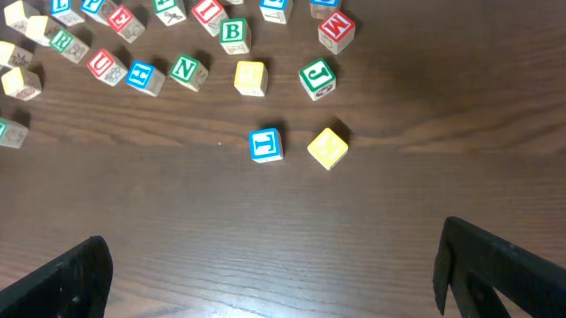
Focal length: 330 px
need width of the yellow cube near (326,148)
Roughly 31 millimetres.

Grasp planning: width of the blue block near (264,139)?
Roughly 32 millimetres.

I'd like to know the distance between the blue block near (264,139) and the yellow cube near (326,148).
Roughly 65 millimetres.

